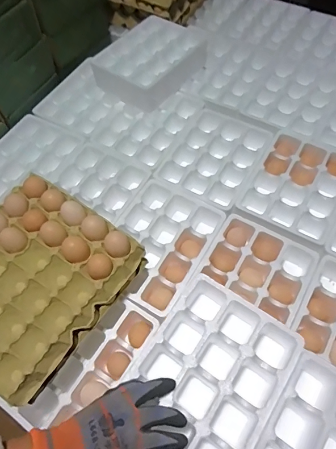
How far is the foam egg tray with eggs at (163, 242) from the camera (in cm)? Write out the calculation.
Edge pixels: (191, 196), (129, 299)
True span ~ 23.7 cm
Apparent span = sqrt((191 - 129)**2 + (299 - 196)**2) = 120 px
Focal length ~ 340 px
Depth = focal length * true span / apparent span = 340 * 23.7 / 120 = 67.2 cm
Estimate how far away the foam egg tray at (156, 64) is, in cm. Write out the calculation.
Edge pixels: (112, 94), (192, 28)
True span ~ 26.3 cm
Apparent span = sqrt((192 - 112)**2 + (94 - 28)**2) = 104 px
Depth = focal length * true span / apparent span = 340 * 26.3 / 104 = 86.0 cm
